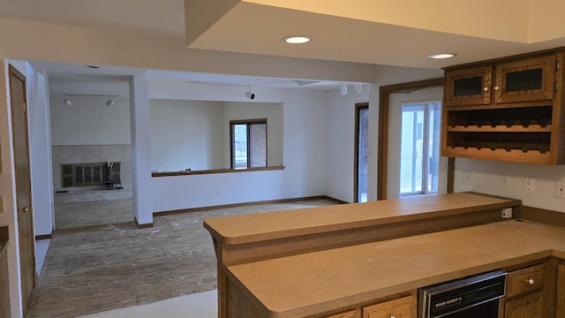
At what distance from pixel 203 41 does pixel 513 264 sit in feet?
6.86

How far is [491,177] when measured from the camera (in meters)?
3.08

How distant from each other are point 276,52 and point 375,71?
7.71 ft

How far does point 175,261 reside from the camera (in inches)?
174

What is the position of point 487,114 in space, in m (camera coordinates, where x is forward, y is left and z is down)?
(3.02, -1.68, -0.37)

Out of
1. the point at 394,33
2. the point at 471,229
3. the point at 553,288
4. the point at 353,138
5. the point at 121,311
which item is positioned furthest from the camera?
the point at 353,138

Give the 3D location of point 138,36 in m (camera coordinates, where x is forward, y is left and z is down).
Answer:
(3.30, 1.29, -1.10)

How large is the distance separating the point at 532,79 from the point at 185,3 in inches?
88.0

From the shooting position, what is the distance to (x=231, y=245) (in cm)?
190

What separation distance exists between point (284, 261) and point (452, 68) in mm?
2081

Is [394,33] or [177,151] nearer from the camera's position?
[394,33]

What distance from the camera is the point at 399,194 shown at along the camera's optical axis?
169 inches

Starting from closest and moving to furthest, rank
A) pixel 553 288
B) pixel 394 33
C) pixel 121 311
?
pixel 394 33 → pixel 553 288 → pixel 121 311

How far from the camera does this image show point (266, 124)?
844cm

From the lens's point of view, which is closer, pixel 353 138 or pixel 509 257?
pixel 509 257

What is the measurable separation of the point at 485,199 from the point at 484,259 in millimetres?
1058

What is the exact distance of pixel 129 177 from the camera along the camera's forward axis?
8.83m

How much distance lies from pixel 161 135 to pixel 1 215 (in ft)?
22.6

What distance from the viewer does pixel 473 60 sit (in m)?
2.67

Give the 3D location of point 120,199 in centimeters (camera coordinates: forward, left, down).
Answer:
(833, 366, 91)

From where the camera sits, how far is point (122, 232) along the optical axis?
5.54 meters

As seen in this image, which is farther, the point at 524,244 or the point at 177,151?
the point at 177,151

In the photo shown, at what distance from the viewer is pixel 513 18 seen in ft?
6.77
